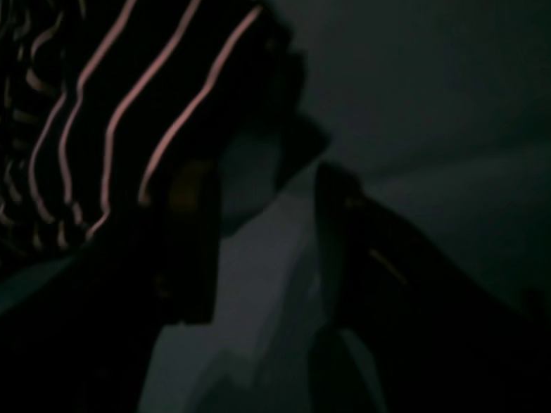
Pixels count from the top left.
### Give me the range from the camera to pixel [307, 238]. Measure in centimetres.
18.7 centimetres

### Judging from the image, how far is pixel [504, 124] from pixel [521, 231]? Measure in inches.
1.5 inches

